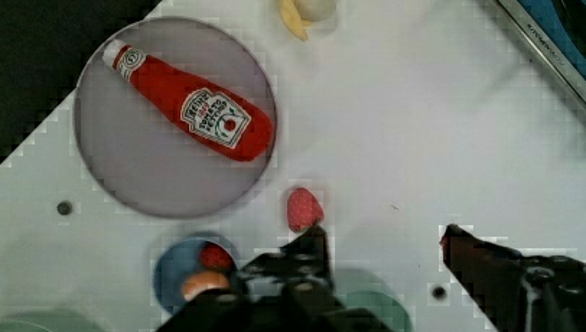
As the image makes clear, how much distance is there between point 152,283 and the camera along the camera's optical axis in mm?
558

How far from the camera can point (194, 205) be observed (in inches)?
21.81

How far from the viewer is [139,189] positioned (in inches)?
21.80

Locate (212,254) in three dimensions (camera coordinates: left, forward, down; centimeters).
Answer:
(9.7, 54.4, 10.8)

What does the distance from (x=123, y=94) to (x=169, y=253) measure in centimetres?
20.3

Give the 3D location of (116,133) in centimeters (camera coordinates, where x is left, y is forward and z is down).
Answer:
(21.7, 55.1, -4.0)

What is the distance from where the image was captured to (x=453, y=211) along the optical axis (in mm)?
547

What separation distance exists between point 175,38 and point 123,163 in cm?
16.6

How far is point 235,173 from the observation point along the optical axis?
21.71 inches

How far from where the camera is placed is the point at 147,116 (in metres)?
0.55

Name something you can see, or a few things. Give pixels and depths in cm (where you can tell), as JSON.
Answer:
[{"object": "strawberry", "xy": [303, 208]}, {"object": "ketchup bottle", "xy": [186, 103]}, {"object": "grey plate", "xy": [104, 168], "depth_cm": 55.2}]

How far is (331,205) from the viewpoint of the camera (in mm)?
549

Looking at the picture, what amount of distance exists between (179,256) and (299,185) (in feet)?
0.56

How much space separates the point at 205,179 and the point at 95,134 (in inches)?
5.65

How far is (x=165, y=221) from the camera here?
1.828 ft
